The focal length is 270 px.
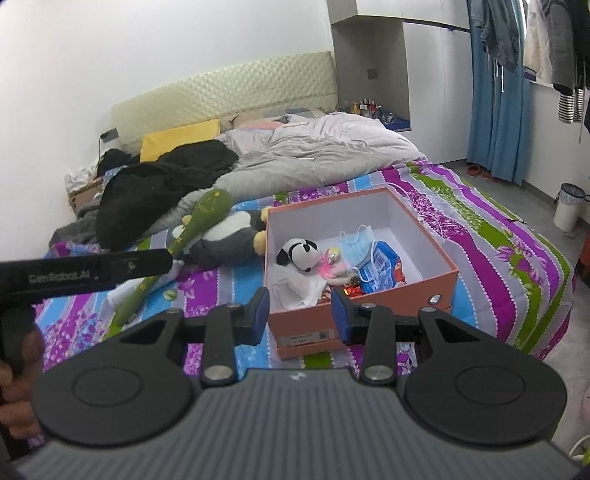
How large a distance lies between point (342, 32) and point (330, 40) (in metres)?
0.127

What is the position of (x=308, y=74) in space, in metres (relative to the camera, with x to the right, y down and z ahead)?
(0.069, -1.222, 1.935)

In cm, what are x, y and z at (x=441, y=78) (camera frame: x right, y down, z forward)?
(113.1, -118.7, 173.2)

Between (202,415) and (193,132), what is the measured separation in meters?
2.089

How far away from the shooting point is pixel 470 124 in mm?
2006

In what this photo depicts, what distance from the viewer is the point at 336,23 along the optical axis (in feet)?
5.612

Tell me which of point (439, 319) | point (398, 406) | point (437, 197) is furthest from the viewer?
point (437, 197)

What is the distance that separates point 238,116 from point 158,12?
1.192 m

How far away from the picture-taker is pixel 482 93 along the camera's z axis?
1756 millimetres

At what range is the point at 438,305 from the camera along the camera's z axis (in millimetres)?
406

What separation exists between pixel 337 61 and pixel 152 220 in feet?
6.252

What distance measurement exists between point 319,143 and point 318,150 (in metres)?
0.107

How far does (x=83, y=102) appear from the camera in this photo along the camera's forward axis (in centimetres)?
159.9

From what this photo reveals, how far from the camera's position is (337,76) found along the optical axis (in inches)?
78.33

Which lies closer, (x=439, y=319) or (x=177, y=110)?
(x=439, y=319)

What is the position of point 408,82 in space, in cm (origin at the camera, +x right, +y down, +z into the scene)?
(80.3, -107.9, 170.9)

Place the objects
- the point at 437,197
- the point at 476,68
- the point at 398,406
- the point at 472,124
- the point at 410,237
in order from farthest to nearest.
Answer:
the point at 472,124, the point at 476,68, the point at 437,197, the point at 410,237, the point at 398,406

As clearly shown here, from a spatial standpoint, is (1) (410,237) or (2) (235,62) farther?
(2) (235,62)

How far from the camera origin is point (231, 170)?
110.4 centimetres

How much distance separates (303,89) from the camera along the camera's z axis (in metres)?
1.987

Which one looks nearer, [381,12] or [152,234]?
[152,234]

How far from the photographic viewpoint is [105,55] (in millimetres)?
1483

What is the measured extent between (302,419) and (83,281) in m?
0.126
